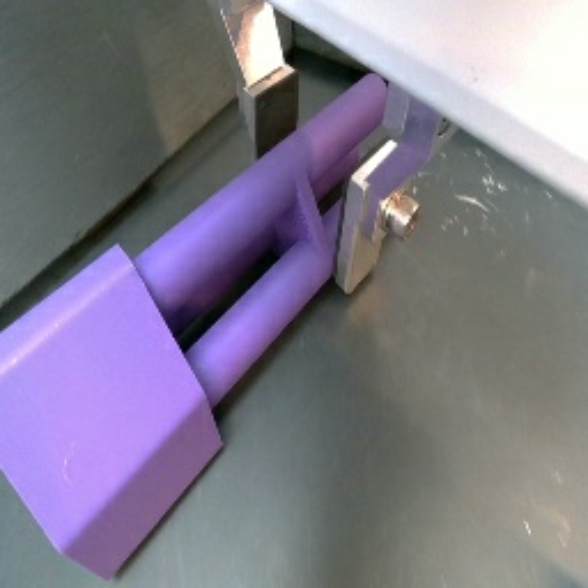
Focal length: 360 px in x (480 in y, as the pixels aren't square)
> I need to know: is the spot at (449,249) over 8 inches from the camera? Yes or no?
no
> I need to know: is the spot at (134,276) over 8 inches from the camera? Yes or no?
no
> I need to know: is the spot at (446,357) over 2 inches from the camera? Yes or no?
yes
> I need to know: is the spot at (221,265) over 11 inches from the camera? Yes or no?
no
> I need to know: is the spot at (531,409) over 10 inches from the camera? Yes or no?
no
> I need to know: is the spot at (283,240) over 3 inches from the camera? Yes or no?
yes
